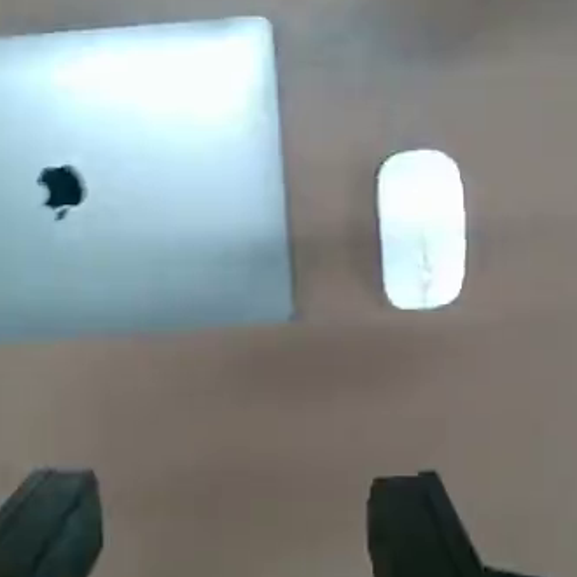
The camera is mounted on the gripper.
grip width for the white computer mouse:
6.0 cm
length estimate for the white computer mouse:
11.1 cm
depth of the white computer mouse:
46.6 cm
